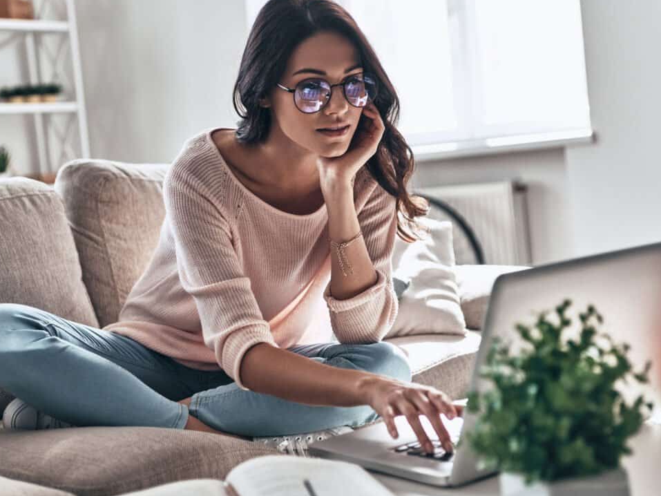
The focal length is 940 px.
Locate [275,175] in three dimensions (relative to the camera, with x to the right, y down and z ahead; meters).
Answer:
(-0.10, -0.14, 1.77)

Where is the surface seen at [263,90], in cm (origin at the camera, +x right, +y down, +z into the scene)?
(-12, -28, 165)

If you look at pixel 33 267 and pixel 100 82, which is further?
pixel 100 82

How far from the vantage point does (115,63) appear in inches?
206

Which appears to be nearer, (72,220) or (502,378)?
(502,378)

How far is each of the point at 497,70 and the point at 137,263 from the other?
98.7 inches

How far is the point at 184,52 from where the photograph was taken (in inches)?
195

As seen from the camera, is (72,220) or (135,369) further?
(72,220)

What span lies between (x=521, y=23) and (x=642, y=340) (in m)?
3.22

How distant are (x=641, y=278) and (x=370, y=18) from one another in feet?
12.1

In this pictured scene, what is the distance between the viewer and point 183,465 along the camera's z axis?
127cm

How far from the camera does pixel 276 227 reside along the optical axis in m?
1.74

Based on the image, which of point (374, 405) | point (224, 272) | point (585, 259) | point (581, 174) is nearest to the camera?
point (585, 259)

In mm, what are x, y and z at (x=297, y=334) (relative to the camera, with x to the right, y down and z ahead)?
(-65, 171, 1853)

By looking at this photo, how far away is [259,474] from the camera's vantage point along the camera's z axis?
840 millimetres

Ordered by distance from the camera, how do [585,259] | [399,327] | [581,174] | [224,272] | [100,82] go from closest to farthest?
[585,259] < [224,272] < [399,327] < [581,174] < [100,82]

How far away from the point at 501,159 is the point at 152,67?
2.09 m

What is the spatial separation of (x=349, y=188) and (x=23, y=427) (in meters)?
0.70

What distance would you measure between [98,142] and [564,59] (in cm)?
273

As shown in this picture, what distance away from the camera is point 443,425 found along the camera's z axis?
108cm

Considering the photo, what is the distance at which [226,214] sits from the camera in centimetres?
166

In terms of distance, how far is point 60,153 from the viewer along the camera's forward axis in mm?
5136

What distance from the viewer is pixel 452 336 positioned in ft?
7.70
